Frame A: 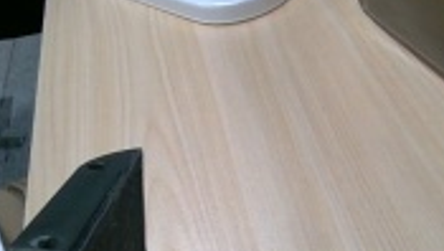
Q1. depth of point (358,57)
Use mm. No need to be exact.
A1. 290

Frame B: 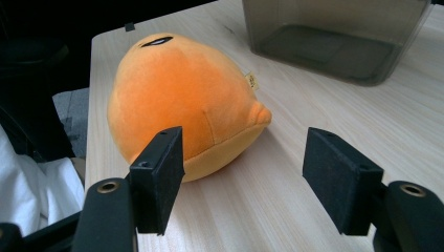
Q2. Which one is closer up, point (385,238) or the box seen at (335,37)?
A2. point (385,238)

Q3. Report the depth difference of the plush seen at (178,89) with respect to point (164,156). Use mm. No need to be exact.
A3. 78

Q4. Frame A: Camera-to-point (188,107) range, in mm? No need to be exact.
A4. 297

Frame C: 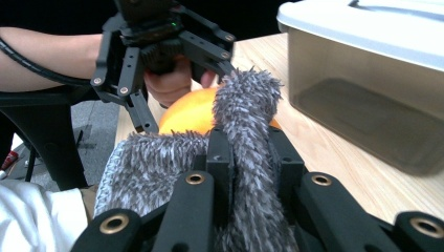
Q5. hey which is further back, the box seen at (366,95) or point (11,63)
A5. point (11,63)

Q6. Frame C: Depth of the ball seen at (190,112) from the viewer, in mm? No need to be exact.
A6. 140

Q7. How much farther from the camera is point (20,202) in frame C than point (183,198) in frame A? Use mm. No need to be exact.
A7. 43

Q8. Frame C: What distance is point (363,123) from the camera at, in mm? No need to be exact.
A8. 255

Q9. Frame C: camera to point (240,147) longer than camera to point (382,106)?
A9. nope

